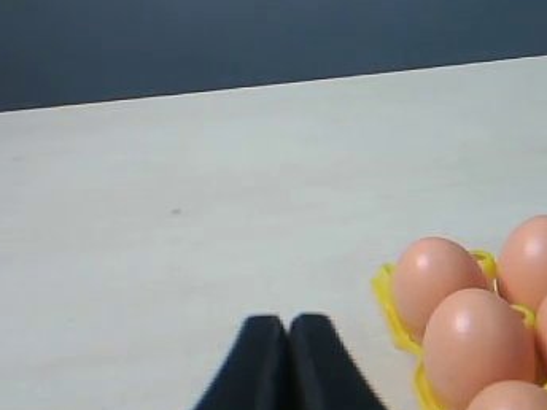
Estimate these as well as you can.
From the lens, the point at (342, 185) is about 20.8 inches away.
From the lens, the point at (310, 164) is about 21.9 inches away.
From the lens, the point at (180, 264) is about 18.1 inches away.
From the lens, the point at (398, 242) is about 18.3 inches away.
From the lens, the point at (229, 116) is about 25.0 inches away.
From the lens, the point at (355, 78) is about 27.0 inches away.
